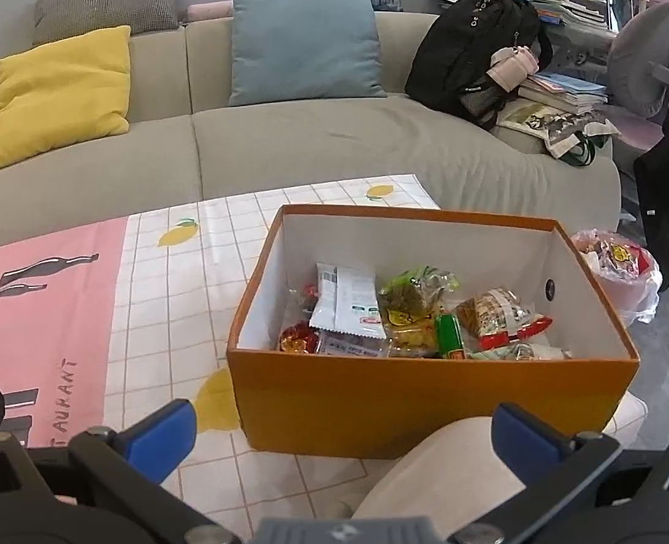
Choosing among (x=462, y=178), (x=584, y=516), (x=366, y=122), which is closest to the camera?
(x=584, y=516)

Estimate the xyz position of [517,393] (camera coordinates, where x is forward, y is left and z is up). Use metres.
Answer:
(0.295, -0.127, -0.084)

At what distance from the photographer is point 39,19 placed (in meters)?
1.104

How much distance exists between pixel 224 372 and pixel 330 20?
1.164 metres

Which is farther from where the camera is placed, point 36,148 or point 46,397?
point 36,148

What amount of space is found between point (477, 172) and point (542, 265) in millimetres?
503

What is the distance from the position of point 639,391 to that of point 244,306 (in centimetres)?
99.1

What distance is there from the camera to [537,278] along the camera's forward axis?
48.3cm

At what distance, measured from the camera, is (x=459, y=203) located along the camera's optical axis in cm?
92.2

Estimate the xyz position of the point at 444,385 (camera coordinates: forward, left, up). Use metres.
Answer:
(0.292, -0.072, -0.075)

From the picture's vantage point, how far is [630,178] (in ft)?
3.866

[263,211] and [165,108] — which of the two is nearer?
[263,211]

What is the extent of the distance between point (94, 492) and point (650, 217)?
147.3cm

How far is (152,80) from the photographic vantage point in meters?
1.221

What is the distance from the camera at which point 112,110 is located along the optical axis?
1041 mm

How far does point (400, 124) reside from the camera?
3.374ft

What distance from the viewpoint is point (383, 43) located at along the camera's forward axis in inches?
52.42

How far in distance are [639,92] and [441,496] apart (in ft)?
4.348

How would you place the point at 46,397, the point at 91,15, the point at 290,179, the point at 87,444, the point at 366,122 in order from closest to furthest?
the point at 87,444, the point at 46,397, the point at 290,179, the point at 366,122, the point at 91,15

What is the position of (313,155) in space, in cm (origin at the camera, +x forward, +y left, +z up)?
(88.2, 4.1, 22.8)

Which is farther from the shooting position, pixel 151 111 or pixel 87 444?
pixel 151 111

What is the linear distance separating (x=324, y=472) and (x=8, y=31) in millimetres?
1690

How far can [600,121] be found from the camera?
3.372 feet
